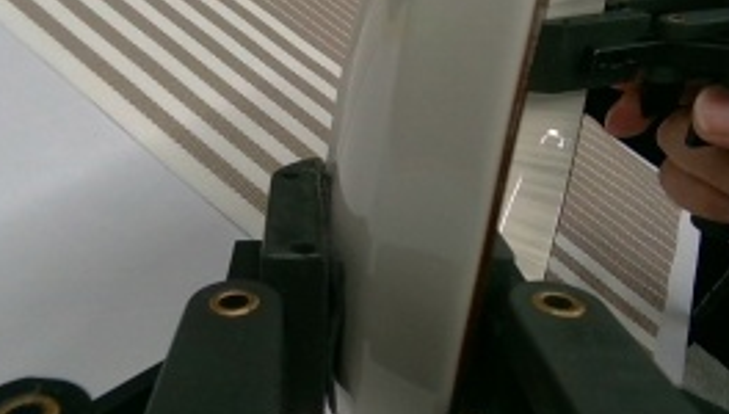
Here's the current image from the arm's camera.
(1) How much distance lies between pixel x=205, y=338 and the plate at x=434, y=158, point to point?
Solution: 3.3 centimetres
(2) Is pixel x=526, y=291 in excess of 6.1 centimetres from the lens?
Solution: yes
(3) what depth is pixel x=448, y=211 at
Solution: 6.8 centimetres
